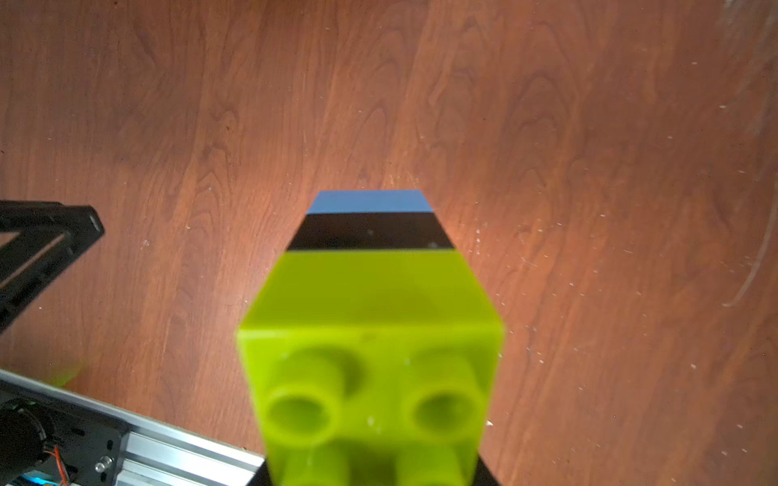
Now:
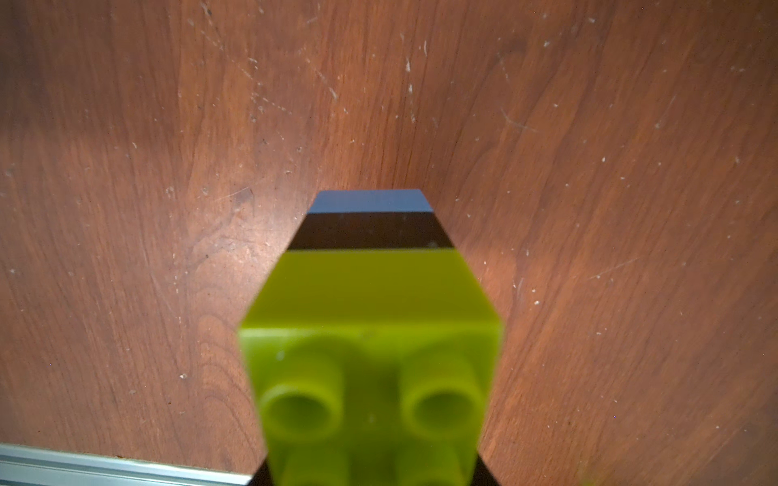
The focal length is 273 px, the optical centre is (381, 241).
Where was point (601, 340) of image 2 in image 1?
[582, 394]
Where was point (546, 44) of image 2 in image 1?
[540, 231]
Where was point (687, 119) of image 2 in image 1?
[610, 270]
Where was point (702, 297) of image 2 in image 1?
[639, 371]
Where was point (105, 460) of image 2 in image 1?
[232, 452]
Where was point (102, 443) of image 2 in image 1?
[237, 435]
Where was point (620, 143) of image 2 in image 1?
[579, 277]
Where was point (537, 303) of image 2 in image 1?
[541, 362]
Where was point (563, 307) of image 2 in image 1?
[557, 367]
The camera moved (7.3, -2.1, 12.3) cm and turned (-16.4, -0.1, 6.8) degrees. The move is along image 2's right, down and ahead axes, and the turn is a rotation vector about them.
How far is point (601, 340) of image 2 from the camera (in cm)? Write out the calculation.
Match in image 1: (582, 394)
Lens distortion: small, but non-square pixels can throw off triangulation
Estimated depth: about 16.1 cm
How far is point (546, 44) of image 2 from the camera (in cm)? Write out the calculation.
Match in image 1: (540, 231)
Lens distortion: small, but non-square pixels can throw off triangulation
Estimated depth: about 11.0 cm
